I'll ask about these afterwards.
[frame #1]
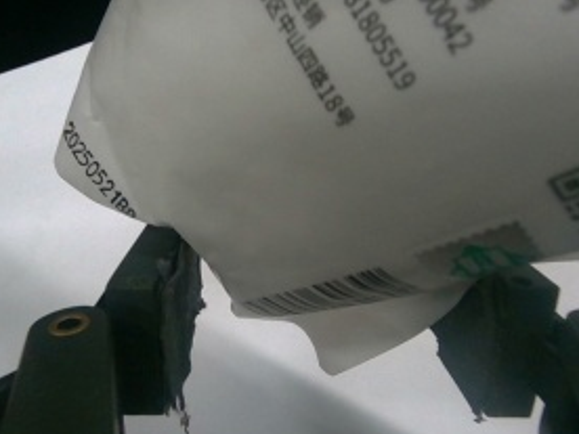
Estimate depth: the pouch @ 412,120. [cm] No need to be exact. 5
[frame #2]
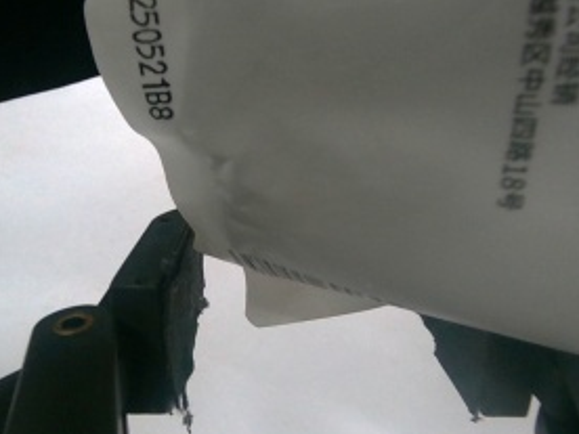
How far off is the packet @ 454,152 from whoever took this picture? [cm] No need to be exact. 5
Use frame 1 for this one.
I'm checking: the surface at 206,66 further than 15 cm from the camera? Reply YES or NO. NO
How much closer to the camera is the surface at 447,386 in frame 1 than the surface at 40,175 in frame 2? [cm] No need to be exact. 16
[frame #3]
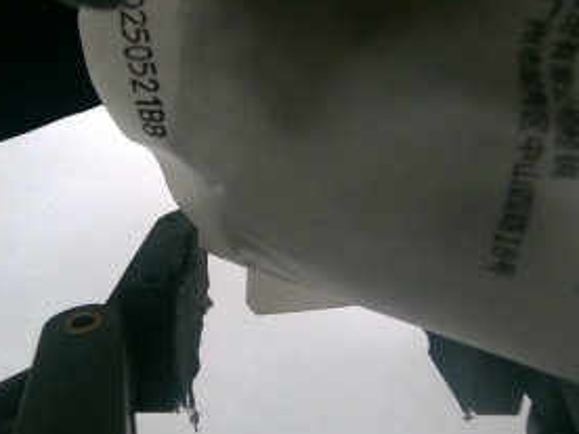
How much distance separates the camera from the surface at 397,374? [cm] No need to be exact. 23
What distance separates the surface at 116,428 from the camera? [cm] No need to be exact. 5
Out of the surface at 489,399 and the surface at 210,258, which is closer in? surface at 489,399
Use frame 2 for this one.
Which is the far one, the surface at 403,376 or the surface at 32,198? surface at 32,198
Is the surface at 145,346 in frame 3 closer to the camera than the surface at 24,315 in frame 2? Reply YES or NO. YES
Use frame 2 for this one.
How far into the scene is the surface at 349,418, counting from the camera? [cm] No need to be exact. 18
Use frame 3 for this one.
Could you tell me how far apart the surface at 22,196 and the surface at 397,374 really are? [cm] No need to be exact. 29
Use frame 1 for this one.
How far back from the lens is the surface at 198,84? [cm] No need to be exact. 6
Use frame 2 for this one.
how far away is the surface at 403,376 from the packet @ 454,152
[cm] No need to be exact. 18
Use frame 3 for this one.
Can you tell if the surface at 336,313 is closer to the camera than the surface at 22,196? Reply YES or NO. YES
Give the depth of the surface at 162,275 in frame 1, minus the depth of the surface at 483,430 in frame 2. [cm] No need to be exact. -12
